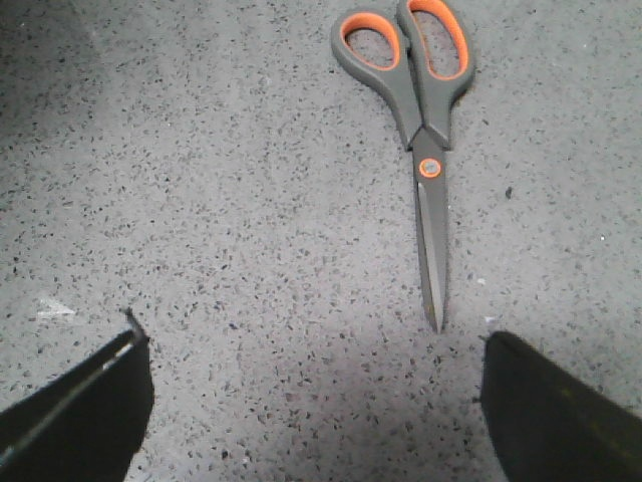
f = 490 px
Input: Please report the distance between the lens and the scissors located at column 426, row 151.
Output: around 25.1 centimetres
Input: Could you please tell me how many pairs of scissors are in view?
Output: One pair
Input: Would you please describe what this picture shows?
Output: A pair of grey and orange scissors lies closed on a speckled grey surface, with two dark gripper fingers at the bottom corners of the view.
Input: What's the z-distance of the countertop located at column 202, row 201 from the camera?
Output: around 24.2 centimetres
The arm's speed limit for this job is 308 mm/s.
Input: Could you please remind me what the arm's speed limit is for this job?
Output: The arm's speed limit for this job is 308 mm/s.
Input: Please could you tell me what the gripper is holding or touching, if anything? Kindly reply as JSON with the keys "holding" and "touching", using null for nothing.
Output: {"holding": null, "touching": null}
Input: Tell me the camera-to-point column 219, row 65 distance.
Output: around 27.7 centimetres
